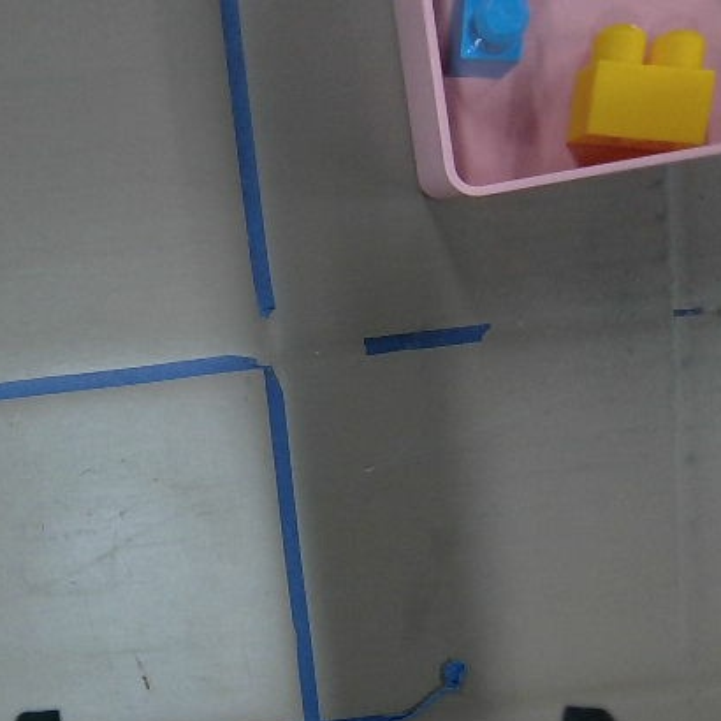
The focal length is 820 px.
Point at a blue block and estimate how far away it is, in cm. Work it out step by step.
Location: (487, 27)
Opposite edges: (452, 35), (523, 40)
Size in pixels = √((523 - 452)² + (40 - 35)²) = 71 px
Physical size ≈ 3.5 cm
Depth = focal length · physical size / size in pixels = 820 · 3.5 / 71 = 40.4 cm
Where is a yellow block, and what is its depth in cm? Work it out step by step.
Location: (653, 106)
Opposite edges: (578, 83), (713, 95)
Size in pixels = √((713 - 578)² + (95 - 83)²) = 136 px
Physical size ≈ 6.9 cm
Depth = focal length · physical size / size in pixels = 820 · 6.9 / 136 = 41.6 cm
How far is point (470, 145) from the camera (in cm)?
46.0
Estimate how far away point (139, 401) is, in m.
0.49
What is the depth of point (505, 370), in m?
0.48
